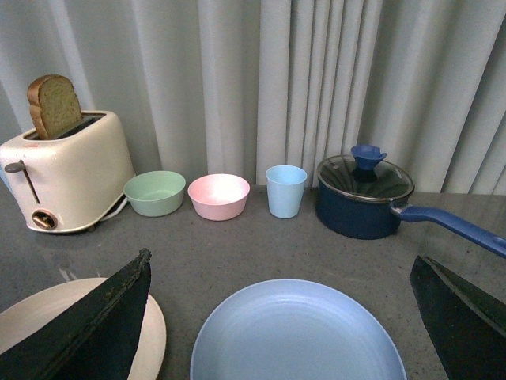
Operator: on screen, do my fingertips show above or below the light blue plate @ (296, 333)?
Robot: Above.
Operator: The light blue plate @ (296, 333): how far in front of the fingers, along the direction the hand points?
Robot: Around 6.6in.
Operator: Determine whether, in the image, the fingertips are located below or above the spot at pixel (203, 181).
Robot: Below.
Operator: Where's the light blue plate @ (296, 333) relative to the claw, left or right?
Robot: Right.
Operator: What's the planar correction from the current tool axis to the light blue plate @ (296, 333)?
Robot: 1.7in to the right, 10.5in down.
